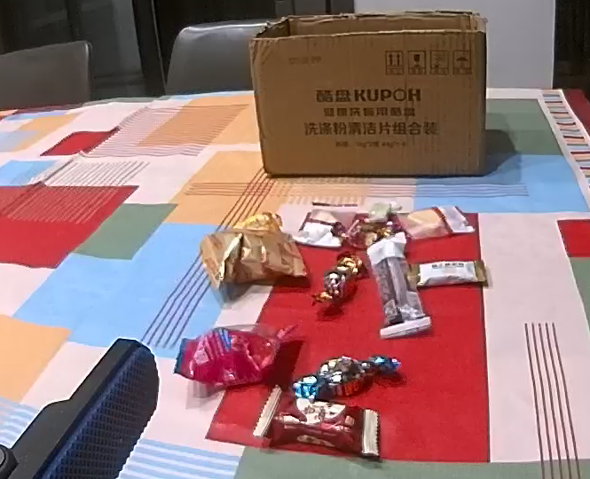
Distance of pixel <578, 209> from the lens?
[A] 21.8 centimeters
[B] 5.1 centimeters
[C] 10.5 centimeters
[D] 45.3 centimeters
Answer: D
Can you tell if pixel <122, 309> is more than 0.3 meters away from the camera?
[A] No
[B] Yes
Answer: B
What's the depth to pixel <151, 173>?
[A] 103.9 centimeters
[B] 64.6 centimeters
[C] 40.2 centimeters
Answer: B
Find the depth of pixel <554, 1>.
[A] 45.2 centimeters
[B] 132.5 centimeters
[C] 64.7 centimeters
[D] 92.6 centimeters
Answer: B
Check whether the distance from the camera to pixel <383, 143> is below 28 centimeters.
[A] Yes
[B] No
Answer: B
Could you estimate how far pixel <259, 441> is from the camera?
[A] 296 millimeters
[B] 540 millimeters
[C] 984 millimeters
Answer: A
